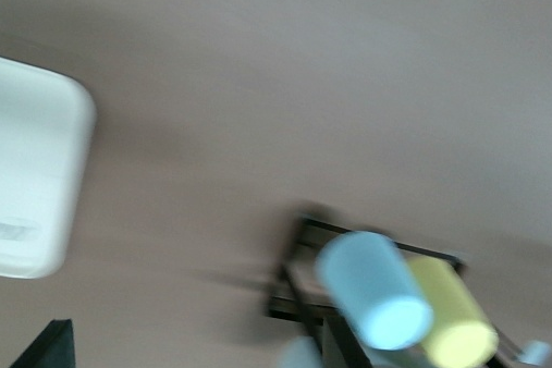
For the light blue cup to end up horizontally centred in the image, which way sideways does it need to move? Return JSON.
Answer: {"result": "left"}
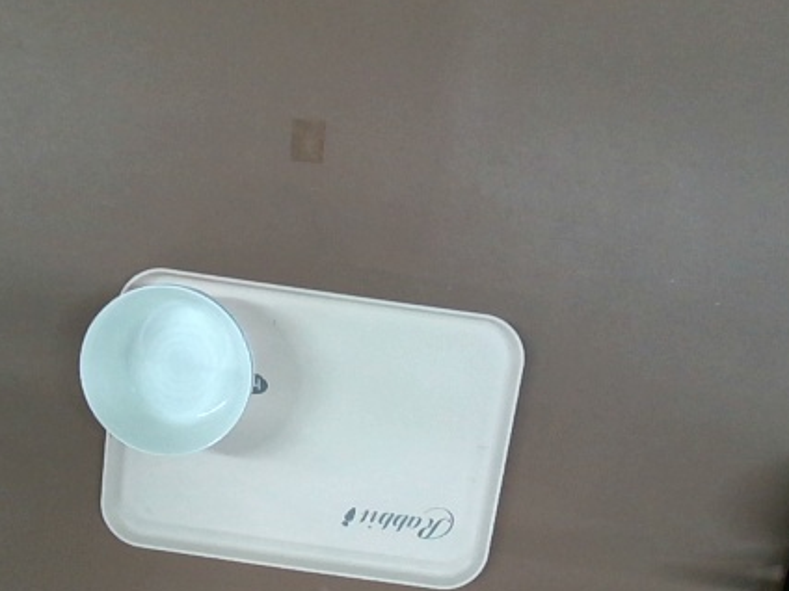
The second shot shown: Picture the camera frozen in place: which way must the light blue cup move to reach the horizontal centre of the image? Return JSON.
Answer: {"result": "right"}
